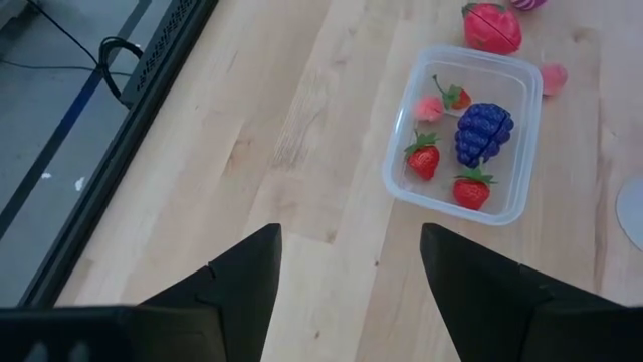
L/R offset from the fingertips to the small pink fruit at pixel (x=553, y=70) = 23.3 cm to the right
fingertip advance needed to reach the red strawberry-like fruit at pixel (x=472, y=191) = 18.2 cm
EE vertical move in image to aim at the small pink fruit at pixel (x=553, y=70) = Up
the red strawberry-like fruit at pixel (x=472, y=191) horizontal side vs hand = Right
approach-axis distance from the gripper tips to the strawberry at pixel (x=423, y=154) = 21.2 cm
